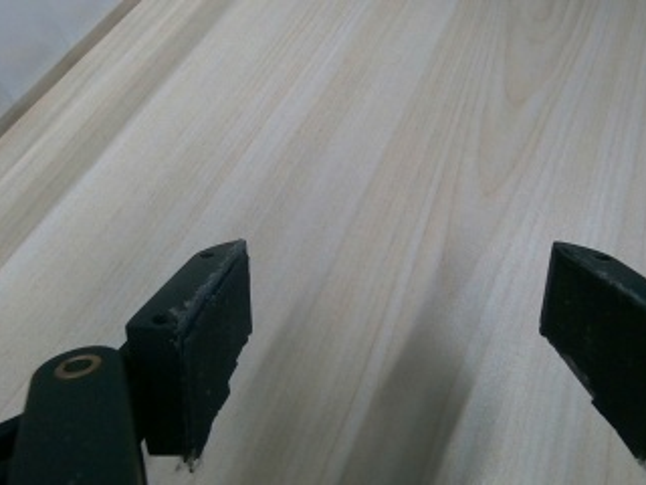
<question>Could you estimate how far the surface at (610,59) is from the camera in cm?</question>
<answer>17.9 cm.</answer>
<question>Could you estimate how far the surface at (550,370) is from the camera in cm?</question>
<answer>12.8 cm.</answer>
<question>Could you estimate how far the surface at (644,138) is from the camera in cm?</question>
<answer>16.3 cm.</answer>
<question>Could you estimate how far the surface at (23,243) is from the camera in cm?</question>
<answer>13.6 cm.</answer>
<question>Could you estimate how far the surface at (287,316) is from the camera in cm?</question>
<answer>13.1 cm.</answer>
